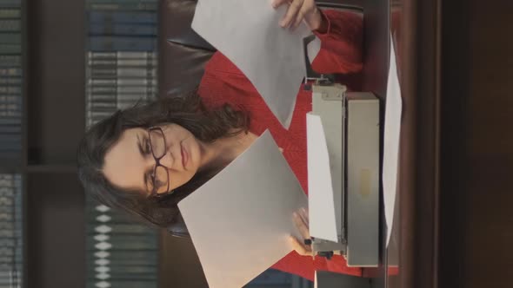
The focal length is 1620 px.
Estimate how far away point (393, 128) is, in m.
2.828
